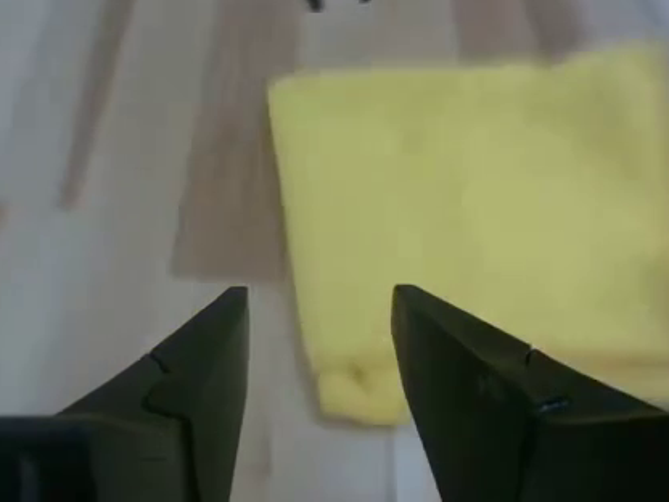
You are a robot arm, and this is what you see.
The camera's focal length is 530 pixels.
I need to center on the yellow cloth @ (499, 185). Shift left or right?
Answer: I'd say right.
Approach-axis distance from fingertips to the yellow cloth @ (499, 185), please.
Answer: Approximately 12.3 cm.
